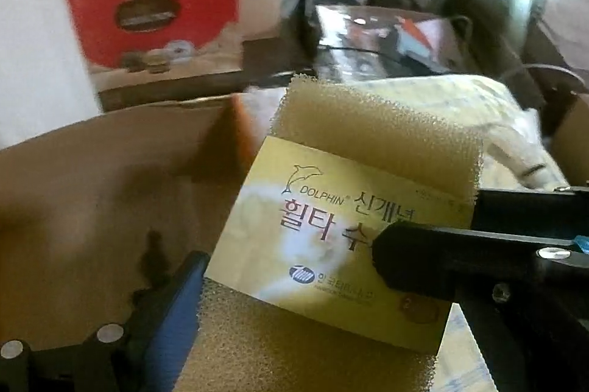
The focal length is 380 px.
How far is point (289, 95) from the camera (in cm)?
13.2
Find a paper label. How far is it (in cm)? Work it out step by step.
Position in the image: (308, 212)
Edge pixels: (318, 321), (370, 167)
Size in pixels = sqrt((370 - 318)^2 + (321 - 167)^2) = 163 px
Real size ≈ 4.9 cm
Distance = focal length * real size / size in pixels = 380 * 4.9 / 163 = 11.4 cm
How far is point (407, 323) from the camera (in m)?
0.10
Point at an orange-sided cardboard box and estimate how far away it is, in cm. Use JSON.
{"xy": [34, 243], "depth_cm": 26.3}
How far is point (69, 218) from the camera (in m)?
0.28
